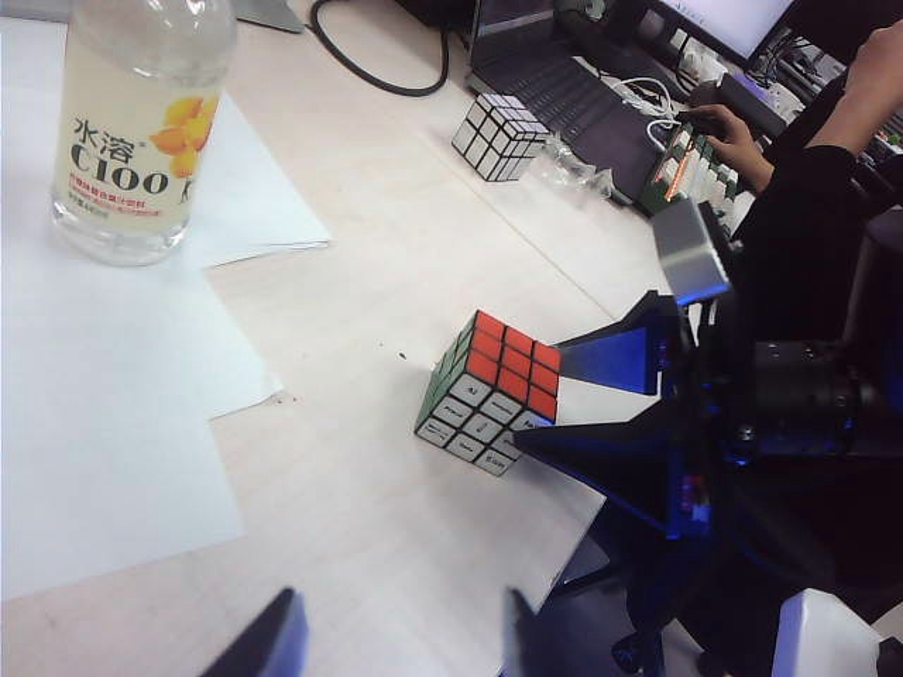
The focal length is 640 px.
Estimate the vertical offset, in the gripper frame, from the end-effector axis to the bottle at (146, 59). I need it in cm.
Answer:
5.3cm up
How far is the fingertip position from the cube at (494, 381)? I need it in cm.
Answer:
23.3cm
Which direction, left or right, aligns the end effector with the bottle at (146, 59)?
Answer:
left
How far does the hand need to go straight ahead to be even with the bottle at (146, 59)? I need it in cm.
Answer:
21.4cm
